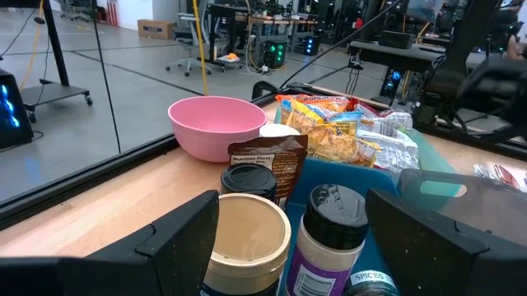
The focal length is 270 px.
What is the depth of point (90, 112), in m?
2.584
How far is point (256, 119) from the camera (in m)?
0.440
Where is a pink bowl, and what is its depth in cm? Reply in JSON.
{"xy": [216, 122], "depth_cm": 47.5}
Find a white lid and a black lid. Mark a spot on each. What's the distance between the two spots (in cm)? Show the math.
White lid: pixel (269, 130), depth ≈ 28.5 cm
Black lid: pixel (335, 219), depth ≈ 16.8 cm
Gap in the image plane ≈ 7.6 cm
Depth gap = 28.5 - 16.8 = 11.7 cm
Total distance = √(gap in the image plane² + depth gap²) = √(7.6² + 11.7²) = 14.0 cm
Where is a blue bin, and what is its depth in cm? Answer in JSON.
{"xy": [359, 178], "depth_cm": 32.6}
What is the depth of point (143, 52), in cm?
516.6
